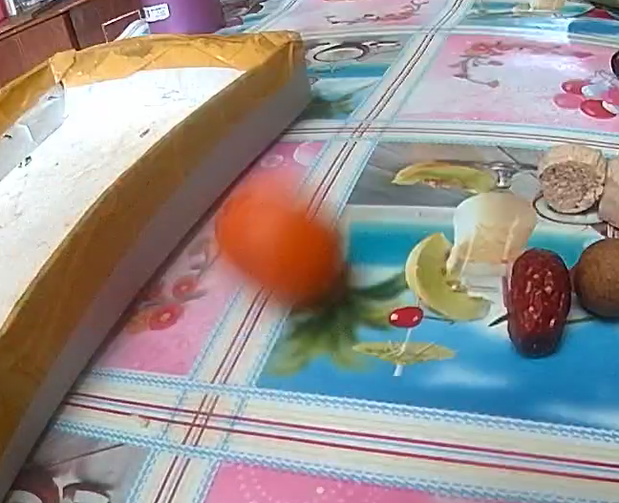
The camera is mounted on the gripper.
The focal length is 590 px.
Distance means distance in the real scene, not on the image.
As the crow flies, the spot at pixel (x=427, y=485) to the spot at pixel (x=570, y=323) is 0.062 m.
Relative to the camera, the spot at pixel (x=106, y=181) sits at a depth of 0.272 m.
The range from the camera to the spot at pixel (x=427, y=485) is 0.117 m.
